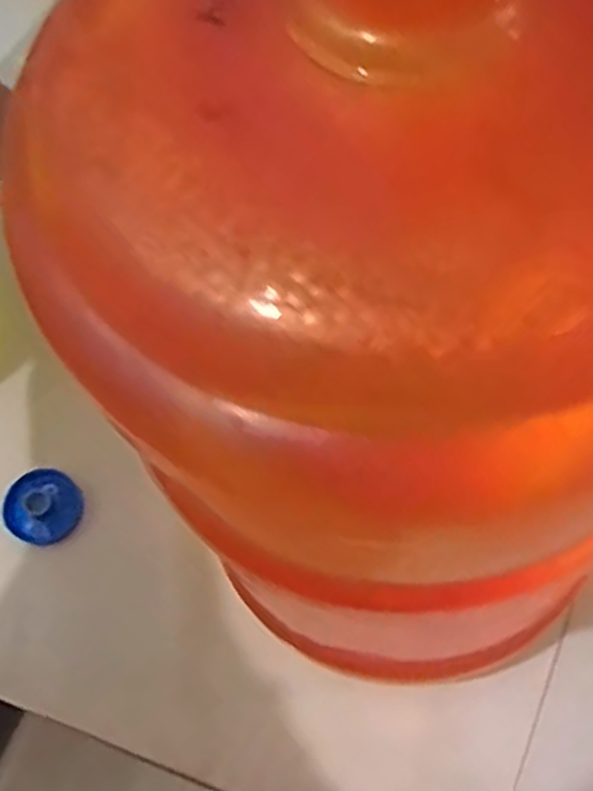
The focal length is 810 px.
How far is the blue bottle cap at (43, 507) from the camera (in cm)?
59.0
